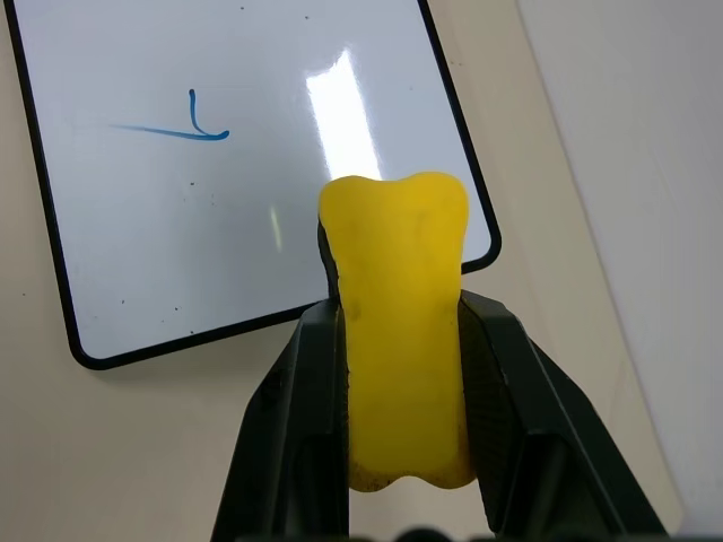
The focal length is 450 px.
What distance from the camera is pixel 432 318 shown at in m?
0.085

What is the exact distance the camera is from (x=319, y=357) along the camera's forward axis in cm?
7.4

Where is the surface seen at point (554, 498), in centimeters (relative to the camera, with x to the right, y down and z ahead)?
(2.8, 3.2, 6.2)

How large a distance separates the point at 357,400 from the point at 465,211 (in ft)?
0.161

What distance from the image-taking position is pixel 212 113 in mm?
211

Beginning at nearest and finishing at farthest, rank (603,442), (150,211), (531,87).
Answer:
(603,442), (150,211), (531,87)

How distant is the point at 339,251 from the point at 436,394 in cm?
3.4

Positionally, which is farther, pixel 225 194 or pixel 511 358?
pixel 225 194

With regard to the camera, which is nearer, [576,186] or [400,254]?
[400,254]

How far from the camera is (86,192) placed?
198 millimetres

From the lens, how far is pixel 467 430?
0.082m

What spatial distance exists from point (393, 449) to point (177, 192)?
16.7 centimetres

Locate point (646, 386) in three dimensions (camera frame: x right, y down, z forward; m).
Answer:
(0.203, 0.081, 0.307)

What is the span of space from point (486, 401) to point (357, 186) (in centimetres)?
5.4

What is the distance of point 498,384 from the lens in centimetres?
6.8

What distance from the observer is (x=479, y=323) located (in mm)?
79

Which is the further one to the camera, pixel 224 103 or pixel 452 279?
pixel 224 103

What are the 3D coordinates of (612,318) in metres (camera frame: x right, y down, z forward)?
(0.177, 0.033, 0.305)

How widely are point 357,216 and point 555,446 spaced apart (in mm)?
57

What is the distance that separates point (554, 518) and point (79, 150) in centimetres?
22.3

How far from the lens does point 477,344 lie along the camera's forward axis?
0.077 m

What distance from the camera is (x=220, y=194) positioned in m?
0.209

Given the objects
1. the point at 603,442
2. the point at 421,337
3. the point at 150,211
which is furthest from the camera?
the point at 150,211
